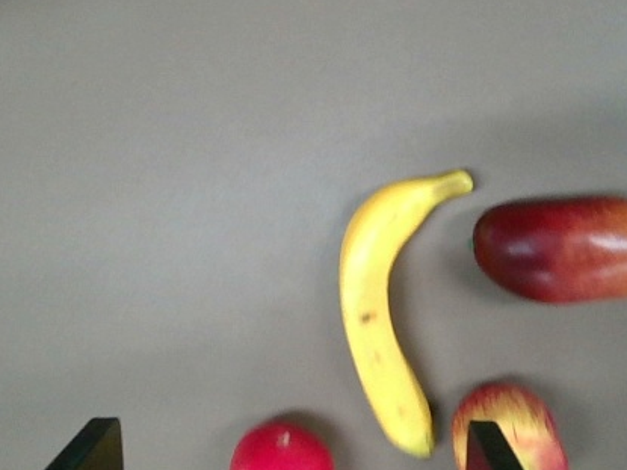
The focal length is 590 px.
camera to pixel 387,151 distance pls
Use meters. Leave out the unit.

0.397

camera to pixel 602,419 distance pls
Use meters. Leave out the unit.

0.383

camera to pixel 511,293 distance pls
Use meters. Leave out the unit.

0.388

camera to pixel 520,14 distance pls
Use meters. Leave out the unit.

0.370

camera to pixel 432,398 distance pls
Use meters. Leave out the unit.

0.407

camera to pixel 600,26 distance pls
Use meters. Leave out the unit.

0.360

